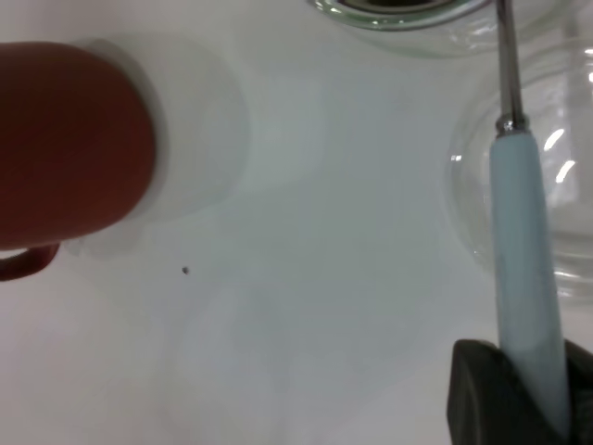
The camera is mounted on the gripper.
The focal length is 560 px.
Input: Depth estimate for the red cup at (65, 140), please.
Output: 23.5 cm
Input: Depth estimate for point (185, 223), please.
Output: 29.0 cm
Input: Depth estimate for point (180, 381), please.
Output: 32.1 cm
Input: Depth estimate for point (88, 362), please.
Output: 36.1 cm
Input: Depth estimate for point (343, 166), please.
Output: 23.7 cm
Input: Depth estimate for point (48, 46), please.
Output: 26.2 cm
